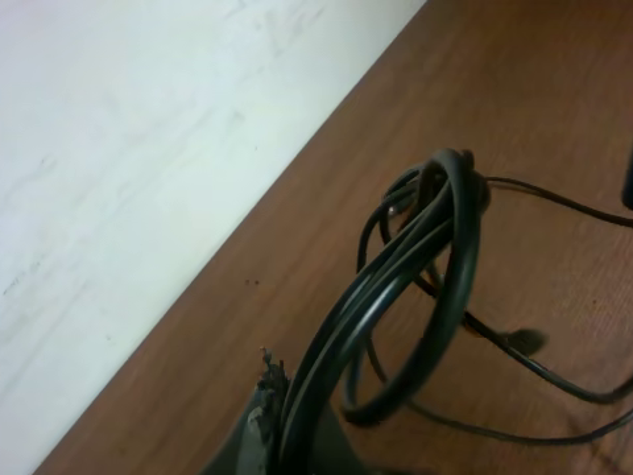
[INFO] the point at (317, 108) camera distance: 556 mm
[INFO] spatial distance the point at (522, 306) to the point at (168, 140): 349 mm
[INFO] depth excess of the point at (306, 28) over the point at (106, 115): 136 mm
